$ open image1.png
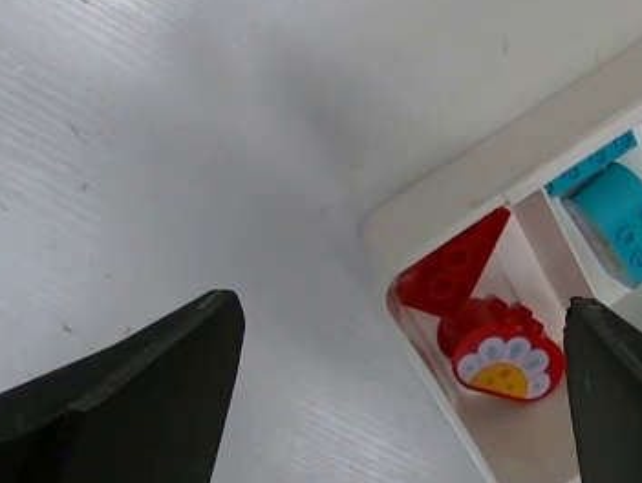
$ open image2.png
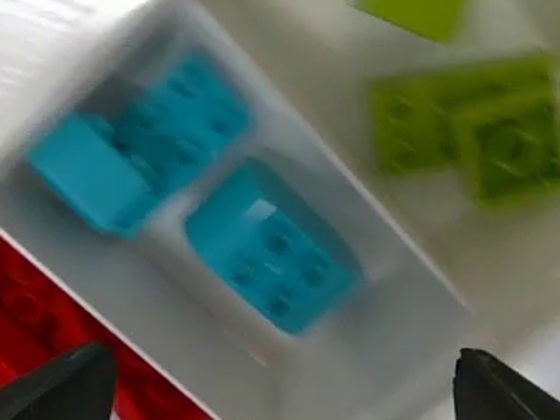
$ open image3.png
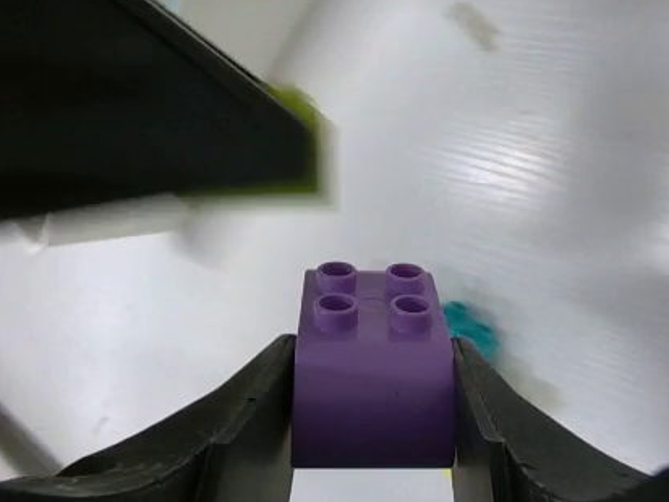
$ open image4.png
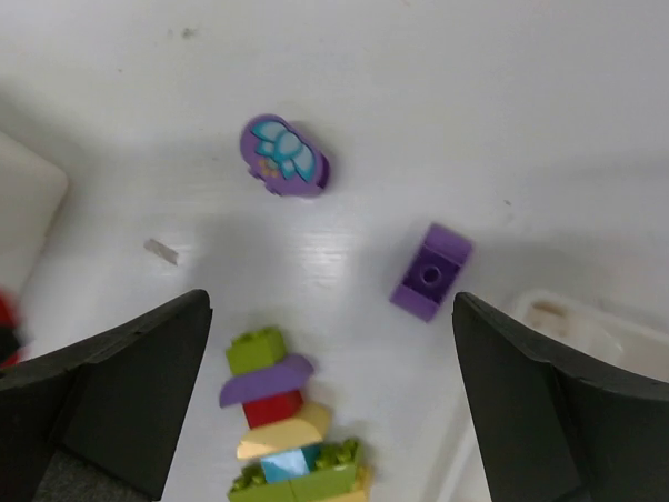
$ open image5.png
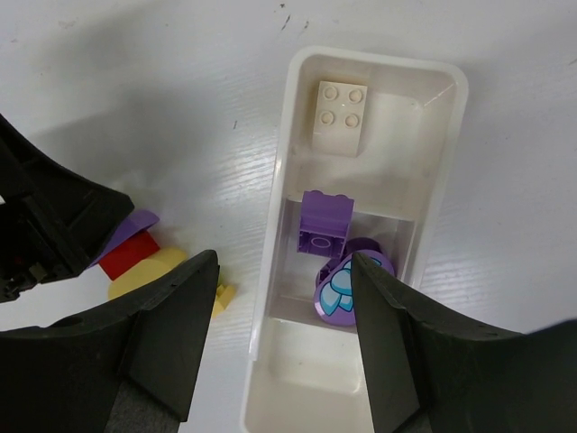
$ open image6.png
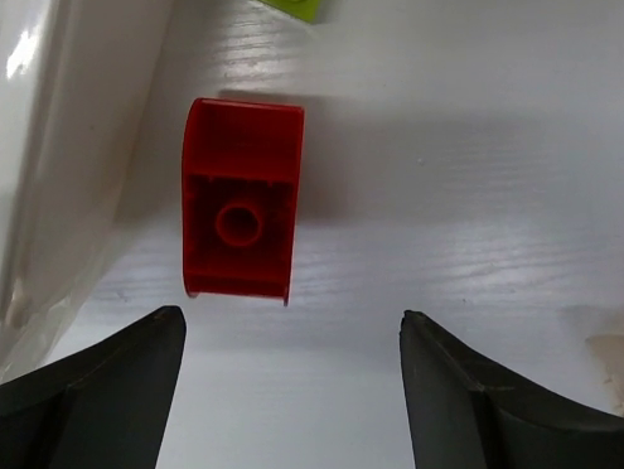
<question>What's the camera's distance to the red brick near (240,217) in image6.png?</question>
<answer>14.6 cm</answer>
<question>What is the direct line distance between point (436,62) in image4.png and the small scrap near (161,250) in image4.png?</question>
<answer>24.6 cm</answer>
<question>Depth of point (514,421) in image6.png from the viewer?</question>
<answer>6.6 cm</answer>
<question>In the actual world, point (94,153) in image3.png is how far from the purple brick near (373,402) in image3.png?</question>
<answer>7.1 cm</answer>
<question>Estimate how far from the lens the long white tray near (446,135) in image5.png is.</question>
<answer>19.5 cm</answer>
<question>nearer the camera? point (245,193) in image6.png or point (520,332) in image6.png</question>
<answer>Point (245,193) in image6.png</answer>
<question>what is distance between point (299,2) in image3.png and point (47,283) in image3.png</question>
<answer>36.8 cm</answer>
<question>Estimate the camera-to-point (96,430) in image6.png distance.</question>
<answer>8.8 cm</answer>
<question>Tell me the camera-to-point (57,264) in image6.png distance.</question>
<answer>12.4 cm</answer>
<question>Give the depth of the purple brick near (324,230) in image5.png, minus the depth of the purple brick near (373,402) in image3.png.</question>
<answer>10.1 cm</answer>
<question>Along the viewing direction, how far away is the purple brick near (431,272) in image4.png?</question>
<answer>28.6 cm</answer>
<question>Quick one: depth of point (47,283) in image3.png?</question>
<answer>58.0 cm</answer>
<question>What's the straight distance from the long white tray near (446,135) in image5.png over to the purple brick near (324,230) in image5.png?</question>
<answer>8.9 cm</answer>
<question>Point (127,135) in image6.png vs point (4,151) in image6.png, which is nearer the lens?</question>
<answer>Point (4,151) in image6.png</answer>
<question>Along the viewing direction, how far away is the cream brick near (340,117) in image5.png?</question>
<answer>23.7 cm</answer>
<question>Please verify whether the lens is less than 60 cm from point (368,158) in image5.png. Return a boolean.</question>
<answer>True</answer>
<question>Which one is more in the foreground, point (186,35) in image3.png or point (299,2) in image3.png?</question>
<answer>Point (186,35) in image3.png</answer>
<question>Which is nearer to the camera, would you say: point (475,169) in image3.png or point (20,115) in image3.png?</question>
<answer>Point (20,115) in image3.png</answer>
